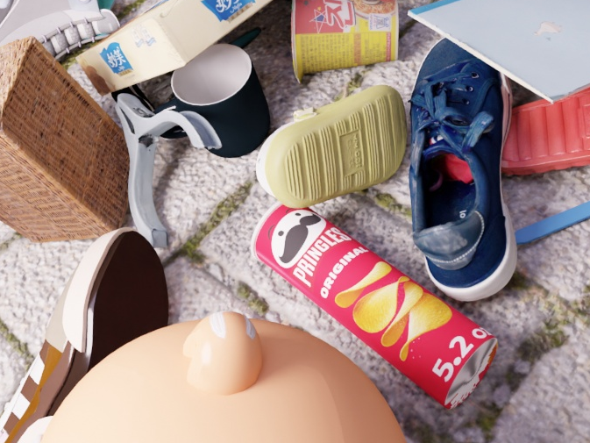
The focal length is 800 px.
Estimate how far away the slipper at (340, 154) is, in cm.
75.8
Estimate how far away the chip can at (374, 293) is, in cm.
68.2
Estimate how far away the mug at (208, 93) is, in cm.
83.7
